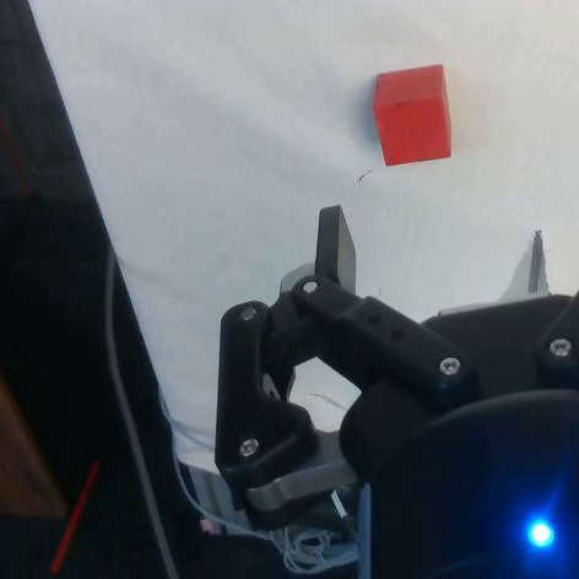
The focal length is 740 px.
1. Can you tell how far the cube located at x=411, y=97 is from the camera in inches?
20.3
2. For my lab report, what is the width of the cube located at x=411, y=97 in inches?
2.0
